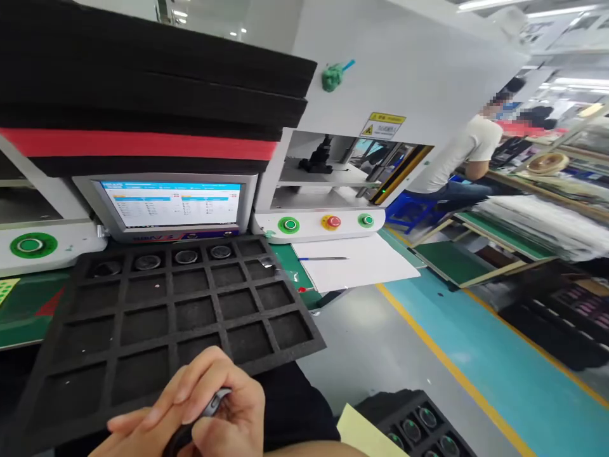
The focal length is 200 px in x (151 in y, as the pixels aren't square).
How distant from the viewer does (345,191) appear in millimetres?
691

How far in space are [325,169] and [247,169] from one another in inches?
11.80

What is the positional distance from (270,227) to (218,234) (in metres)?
0.12

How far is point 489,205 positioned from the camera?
1412 mm

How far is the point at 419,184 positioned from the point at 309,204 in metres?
1.24

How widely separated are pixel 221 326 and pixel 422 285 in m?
1.46

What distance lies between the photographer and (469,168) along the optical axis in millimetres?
1483

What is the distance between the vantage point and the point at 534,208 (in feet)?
4.68

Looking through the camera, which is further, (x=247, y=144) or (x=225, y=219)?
(x=225, y=219)

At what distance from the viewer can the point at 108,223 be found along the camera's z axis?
320 millimetres

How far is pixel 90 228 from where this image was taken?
1.046 ft

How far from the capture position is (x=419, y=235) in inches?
79.71

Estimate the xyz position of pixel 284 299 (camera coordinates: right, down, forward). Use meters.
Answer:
(-0.041, 0.178, 0.382)

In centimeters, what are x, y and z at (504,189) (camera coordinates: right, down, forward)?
(174.0, -46.3, 217.0)

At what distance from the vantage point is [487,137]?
1248 millimetres

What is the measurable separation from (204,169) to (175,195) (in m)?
0.09

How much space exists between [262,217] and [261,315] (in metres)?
0.28

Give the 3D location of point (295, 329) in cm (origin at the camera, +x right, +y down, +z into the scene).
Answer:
(-1.7, 22.7, 34.5)

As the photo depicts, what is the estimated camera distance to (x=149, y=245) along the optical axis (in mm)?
383
